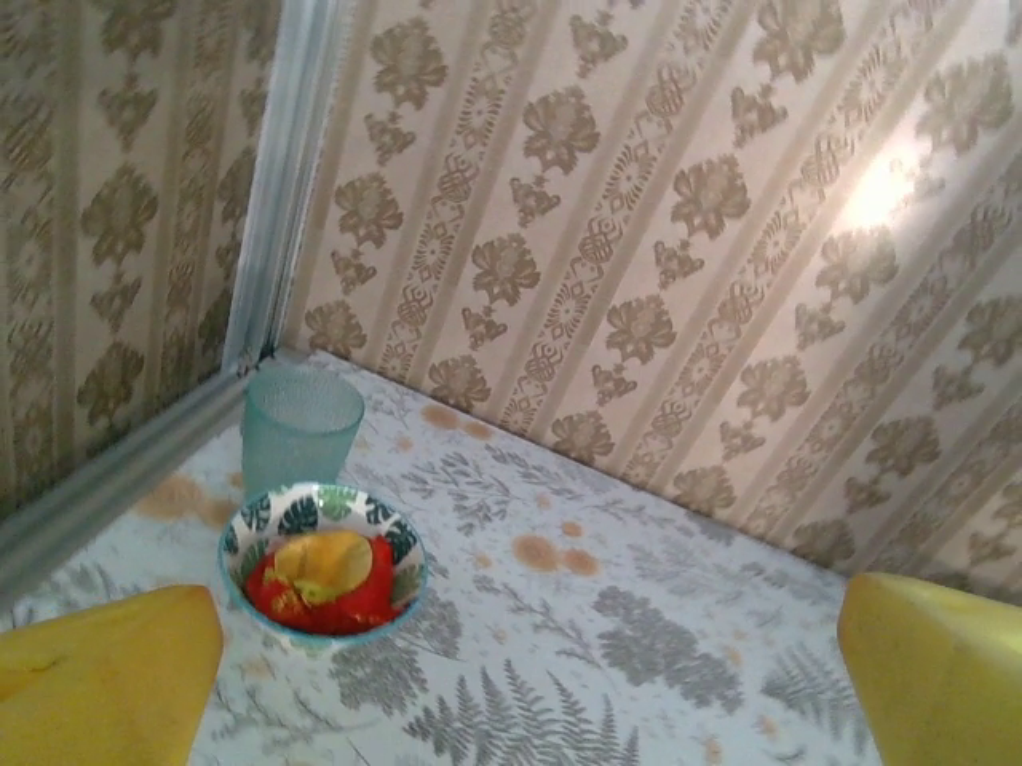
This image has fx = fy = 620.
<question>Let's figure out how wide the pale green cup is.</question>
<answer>0.07m</answer>
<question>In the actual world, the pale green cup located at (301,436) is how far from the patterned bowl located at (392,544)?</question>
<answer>0.09m</answer>
